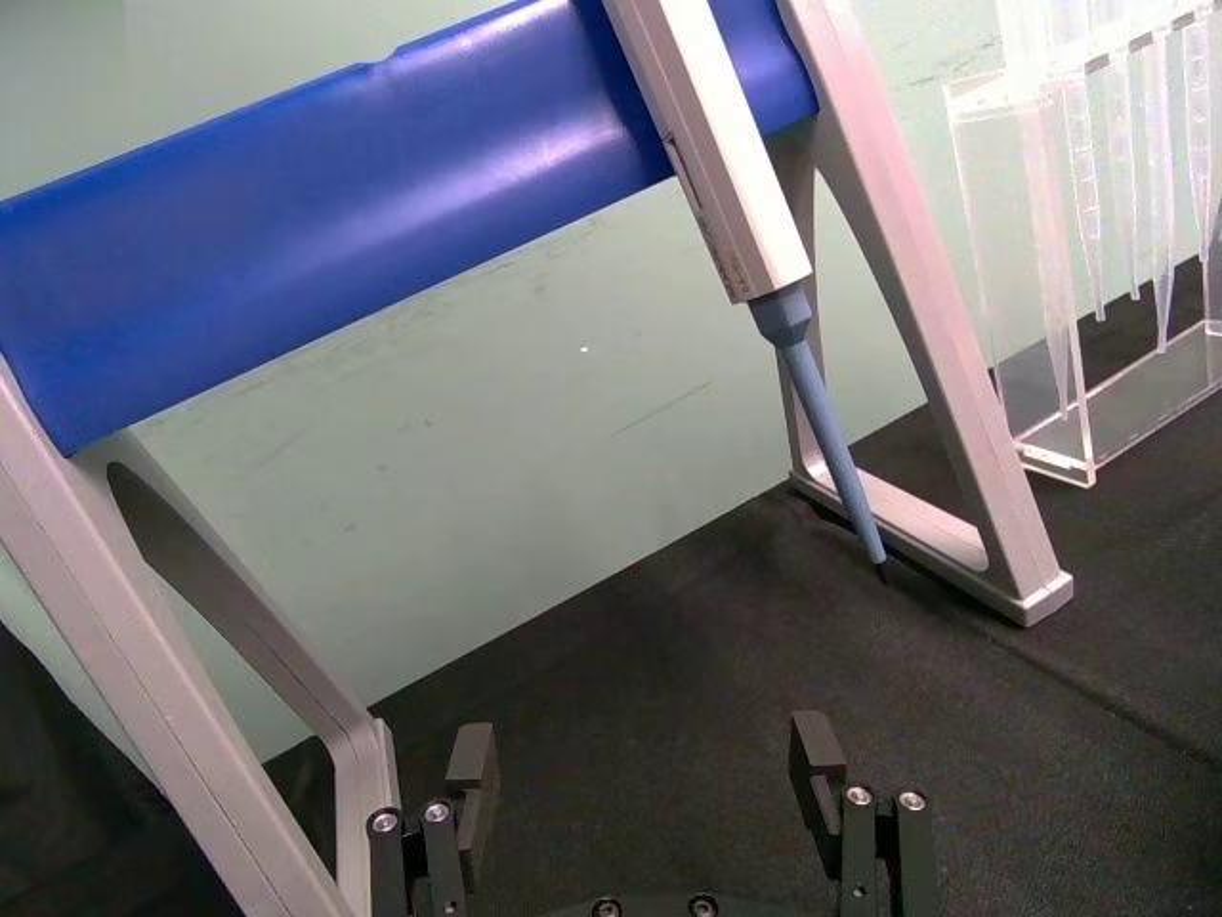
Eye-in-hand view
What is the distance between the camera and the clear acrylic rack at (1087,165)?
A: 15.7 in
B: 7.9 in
A
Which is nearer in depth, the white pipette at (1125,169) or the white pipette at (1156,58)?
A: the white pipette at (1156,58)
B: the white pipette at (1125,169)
A
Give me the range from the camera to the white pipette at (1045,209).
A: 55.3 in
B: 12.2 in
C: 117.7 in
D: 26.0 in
B
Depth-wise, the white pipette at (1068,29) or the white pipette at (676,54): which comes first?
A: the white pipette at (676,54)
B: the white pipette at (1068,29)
A
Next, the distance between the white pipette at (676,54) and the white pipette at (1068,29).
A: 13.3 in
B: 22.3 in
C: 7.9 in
C
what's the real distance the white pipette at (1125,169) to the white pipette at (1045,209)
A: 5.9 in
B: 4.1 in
A
